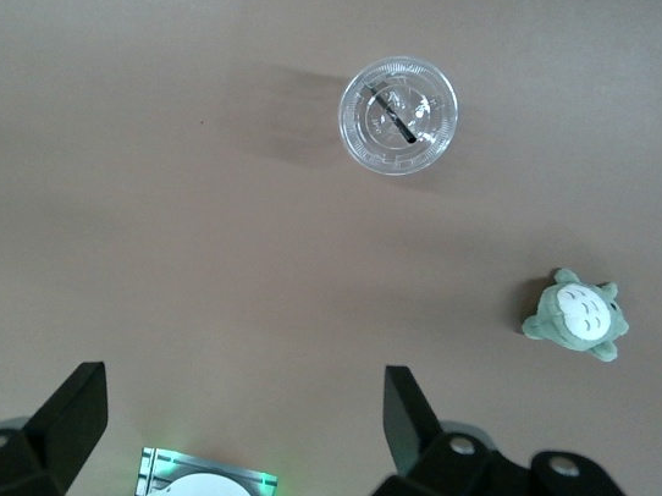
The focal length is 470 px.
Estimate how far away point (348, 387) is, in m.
0.62
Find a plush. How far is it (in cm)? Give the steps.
Location: (578, 315)
Opposite edges: (568, 348), (588, 284)
Apparent size = sqrt((588 - 568)**2 + (348 - 284)**2) = 67 px
Physical size ~ 7.5 cm
Depth = focal length * physical size / apparent size = 470 * 7.5 / 67 = 52.6 cm
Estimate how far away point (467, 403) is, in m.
0.62
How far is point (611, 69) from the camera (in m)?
0.51
